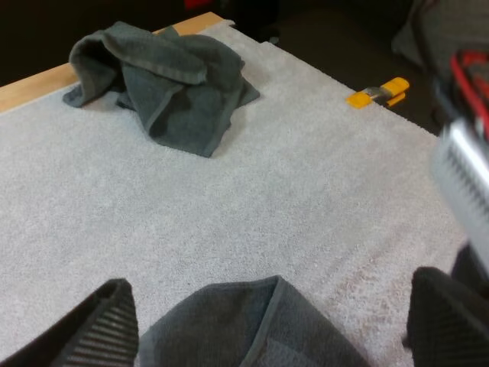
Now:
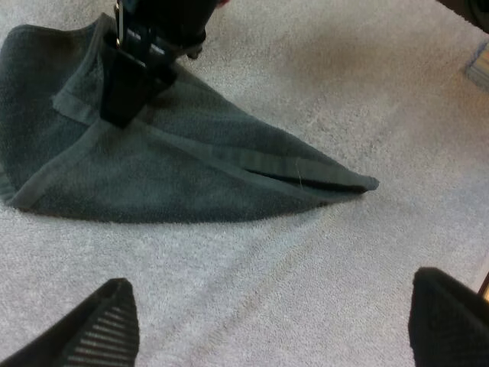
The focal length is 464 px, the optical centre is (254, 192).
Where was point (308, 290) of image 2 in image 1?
out of view
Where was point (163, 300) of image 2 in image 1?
out of view
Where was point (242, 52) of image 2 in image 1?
[285, 204]
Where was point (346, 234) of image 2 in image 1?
out of view
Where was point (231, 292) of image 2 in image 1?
out of view
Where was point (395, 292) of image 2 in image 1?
out of view
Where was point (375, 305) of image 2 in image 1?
out of view
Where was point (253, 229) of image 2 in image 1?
out of view
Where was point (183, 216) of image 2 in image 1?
out of view
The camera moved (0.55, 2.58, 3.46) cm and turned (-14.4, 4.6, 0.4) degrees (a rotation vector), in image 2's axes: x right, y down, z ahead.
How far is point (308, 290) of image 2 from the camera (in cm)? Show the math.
Same point in image 1: out of view, so can't triangulate
Depth ~ 36.7 cm
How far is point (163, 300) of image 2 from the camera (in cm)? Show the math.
Same point in image 1: out of view, so can't triangulate
Depth ~ 34.2 cm
